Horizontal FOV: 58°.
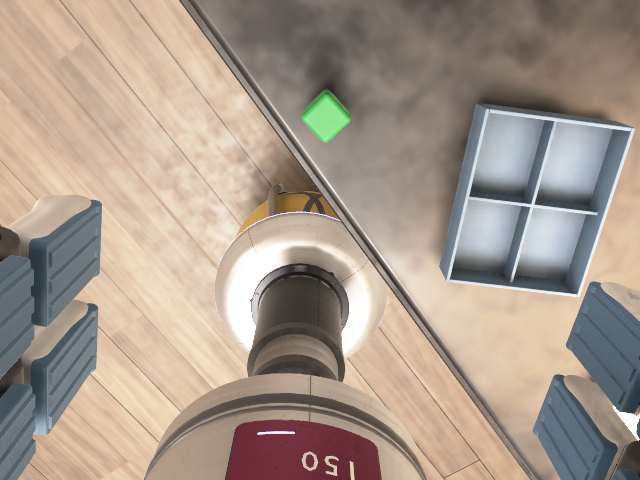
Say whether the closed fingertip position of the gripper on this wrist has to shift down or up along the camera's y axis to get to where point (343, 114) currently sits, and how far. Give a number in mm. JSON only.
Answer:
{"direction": "up", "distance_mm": 120}

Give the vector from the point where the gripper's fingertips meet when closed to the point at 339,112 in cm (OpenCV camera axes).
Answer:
(1.1, -12.1, 29.8)

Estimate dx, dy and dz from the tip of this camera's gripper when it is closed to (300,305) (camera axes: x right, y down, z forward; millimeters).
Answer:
(-38, 92, 848)

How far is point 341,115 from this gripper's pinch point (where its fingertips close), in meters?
0.32

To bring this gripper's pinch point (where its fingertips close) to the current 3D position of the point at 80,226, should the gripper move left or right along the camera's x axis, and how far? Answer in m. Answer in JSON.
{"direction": "left", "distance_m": 0.056}

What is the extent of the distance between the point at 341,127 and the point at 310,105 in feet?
0.10

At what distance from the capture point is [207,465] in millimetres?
539

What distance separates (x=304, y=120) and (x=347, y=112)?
0.04m

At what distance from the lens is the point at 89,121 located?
141.2 centimetres

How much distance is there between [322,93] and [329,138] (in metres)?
0.04

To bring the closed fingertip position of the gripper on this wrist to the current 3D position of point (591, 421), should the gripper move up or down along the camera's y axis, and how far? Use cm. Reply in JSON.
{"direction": "down", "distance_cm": 2.1}

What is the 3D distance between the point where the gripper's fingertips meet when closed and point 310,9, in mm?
360

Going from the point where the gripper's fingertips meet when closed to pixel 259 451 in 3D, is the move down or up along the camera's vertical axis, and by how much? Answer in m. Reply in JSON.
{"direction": "down", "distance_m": 0.176}

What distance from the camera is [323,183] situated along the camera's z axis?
0.50 m

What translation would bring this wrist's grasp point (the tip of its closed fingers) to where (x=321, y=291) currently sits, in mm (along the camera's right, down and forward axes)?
(-1, 75, 925)

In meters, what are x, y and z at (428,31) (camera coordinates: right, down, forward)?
(0.086, -0.165, 0.452)

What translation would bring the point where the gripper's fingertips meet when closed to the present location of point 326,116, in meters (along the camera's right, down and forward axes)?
(0.001, -0.118, 0.299)

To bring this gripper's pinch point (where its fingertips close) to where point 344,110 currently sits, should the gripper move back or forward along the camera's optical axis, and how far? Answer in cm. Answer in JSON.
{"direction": "forward", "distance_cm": 30.0}

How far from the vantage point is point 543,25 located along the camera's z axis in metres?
0.45

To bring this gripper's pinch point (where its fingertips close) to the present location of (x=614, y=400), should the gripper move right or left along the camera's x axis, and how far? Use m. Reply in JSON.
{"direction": "right", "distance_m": 0.061}
